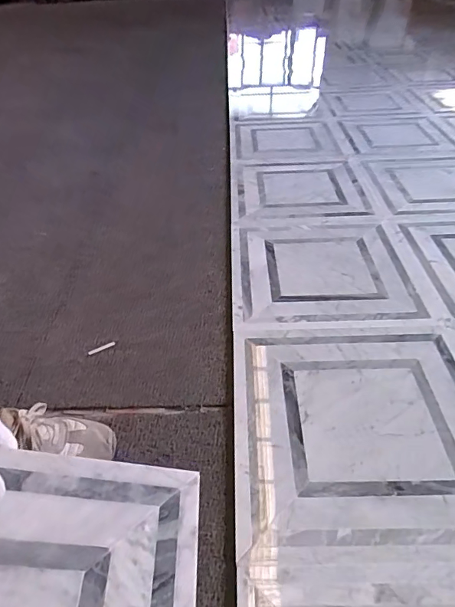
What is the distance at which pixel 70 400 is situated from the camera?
72.0cm

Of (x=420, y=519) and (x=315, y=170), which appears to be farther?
(x=315, y=170)

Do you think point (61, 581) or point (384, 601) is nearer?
point (61, 581)

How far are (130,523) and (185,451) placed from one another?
229 millimetres

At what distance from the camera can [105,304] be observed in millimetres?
923

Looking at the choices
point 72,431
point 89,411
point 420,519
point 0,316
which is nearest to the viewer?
point 420,519

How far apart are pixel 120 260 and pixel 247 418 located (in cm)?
58.8

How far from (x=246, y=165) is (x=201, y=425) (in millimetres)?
1026

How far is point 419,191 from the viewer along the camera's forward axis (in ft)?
4.190

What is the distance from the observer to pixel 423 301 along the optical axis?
2.871 feet

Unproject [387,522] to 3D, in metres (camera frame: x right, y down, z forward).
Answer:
(0.201, 0.275, 0.550)

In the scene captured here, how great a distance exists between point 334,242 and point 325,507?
65.6cm

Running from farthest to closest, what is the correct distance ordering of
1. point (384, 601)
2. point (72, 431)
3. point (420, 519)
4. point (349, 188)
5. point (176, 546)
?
point (349, 188)
point (72, 431)
point (420, 519)
point (384, 601)
point (176, 546)

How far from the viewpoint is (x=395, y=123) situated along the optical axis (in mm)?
1760

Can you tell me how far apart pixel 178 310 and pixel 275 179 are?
25.62 inches

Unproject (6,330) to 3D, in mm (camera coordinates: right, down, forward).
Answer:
(-449, 55, 888)

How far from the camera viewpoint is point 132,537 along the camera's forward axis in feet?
1.341

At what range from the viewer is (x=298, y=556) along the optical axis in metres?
0.524

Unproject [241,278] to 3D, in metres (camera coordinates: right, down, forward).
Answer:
(0.031, -0.055, 0.968)

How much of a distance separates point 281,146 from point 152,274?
809 millimetres

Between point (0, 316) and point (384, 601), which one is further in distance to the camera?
point (0, 316)

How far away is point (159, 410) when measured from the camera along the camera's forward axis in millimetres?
706

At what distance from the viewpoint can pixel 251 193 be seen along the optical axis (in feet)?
4.152
